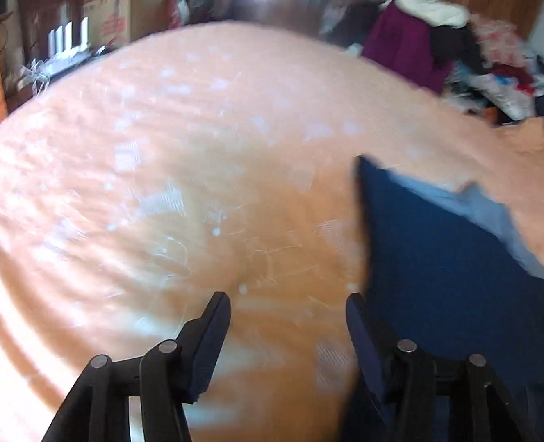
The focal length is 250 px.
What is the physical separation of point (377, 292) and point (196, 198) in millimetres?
143

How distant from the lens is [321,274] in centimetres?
16.0

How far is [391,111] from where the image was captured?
15.84 inches

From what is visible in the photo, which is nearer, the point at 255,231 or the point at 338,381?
the point at 338,381

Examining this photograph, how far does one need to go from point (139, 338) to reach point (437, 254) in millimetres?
226

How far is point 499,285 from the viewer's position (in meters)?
0.17

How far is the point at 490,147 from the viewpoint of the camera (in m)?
0.53

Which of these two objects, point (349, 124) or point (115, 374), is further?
point (349, 124)

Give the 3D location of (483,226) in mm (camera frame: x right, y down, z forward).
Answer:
(257, 3, 228)

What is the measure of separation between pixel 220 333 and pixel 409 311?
0.415 ft

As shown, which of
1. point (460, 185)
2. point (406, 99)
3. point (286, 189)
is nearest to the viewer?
point (286, 189)

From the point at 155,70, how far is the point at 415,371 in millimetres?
471

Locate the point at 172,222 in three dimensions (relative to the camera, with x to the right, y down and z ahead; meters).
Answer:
(-0.067, 0.001, 0.162)

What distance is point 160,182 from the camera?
0.18 m

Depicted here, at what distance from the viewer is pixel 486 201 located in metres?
0.27

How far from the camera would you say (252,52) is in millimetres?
470

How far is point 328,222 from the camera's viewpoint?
0.19 meters

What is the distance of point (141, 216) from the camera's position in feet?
0.52

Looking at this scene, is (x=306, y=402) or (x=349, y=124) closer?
(x=306, y=402)

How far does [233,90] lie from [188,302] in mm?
286

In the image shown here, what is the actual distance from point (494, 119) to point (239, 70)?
1472mm

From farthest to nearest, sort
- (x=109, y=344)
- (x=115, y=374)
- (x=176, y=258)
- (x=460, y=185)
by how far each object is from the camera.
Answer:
(x=460, y=185), (x=176, y=258), (x=109, y=344), (x=115, y=374)

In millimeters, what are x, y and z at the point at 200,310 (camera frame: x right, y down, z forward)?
(-40, 48, 129)
